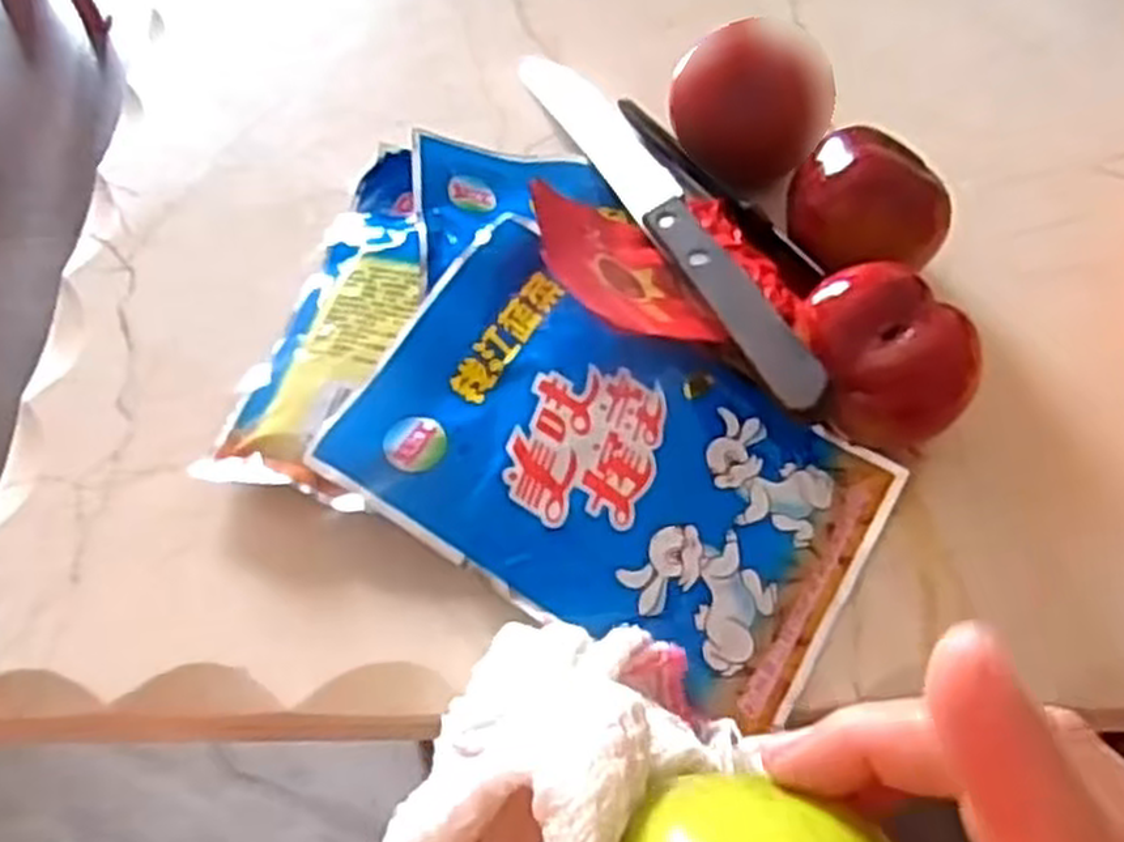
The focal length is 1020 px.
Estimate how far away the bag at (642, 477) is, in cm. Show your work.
Opposite edges: (400, 335), (833, 618)
True size across the line of sight ≈ 14.3 cm
Size in the image = √((833 − 400)² + (618 − 335)²) = 517 px
Distance from the camera = focal length × true size / size in the image = 1020 × 14.3 / 517 = 28.2 cm
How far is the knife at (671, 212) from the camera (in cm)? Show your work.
Opposite edges: (537, 57), (817, 404)
True size across the line of sight ≈ 14.7 cm
Size in the image = √((817 − 537)² + (404 − 57)²) = 446 px
Distance from the camera = focal length × true size / size in the image = 1020 × 14.7 / 446 = 33.6 cm
